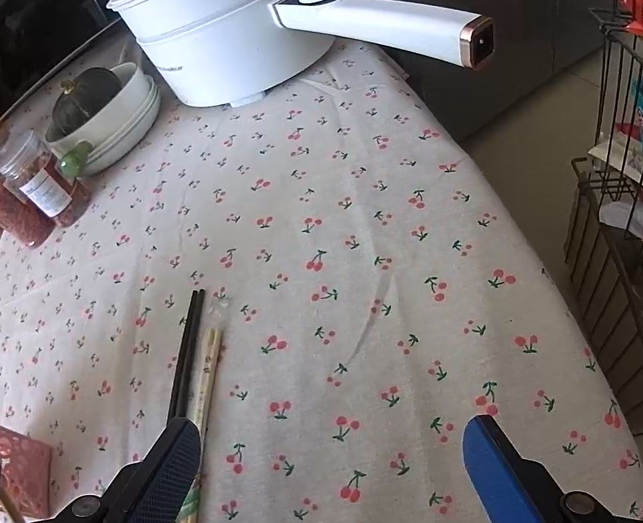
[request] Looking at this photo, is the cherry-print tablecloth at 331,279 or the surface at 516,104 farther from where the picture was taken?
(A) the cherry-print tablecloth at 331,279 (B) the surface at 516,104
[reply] (B) the surface at 516,104
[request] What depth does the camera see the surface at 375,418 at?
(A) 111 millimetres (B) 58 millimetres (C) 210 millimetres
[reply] (C) 210 millimetres
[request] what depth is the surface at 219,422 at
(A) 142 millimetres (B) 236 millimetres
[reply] (B) 236 millimetres
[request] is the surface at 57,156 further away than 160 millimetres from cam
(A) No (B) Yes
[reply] (B) Yes
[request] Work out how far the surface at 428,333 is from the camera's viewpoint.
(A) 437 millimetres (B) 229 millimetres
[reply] (B) 229 millimetres
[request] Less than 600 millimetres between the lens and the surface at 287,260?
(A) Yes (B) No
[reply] (A) Yes
